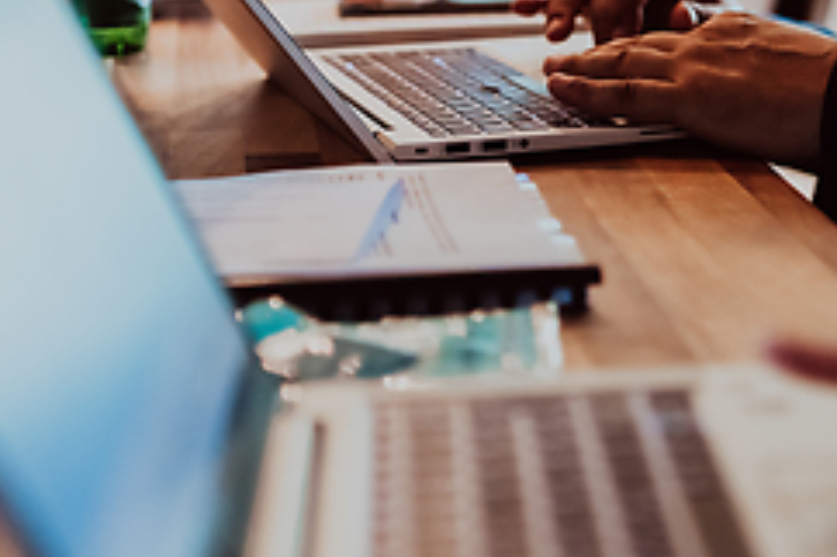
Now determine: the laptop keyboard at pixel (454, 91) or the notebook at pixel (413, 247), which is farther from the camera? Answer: the laptop keyboard
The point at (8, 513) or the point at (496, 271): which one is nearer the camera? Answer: the point at (8, 513)
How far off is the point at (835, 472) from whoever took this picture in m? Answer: 0.704 m
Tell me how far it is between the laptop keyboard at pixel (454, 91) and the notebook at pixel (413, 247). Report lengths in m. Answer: 0.319 m
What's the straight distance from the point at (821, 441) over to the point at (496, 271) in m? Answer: 0.232 m
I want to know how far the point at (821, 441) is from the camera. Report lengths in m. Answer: 0.712 m
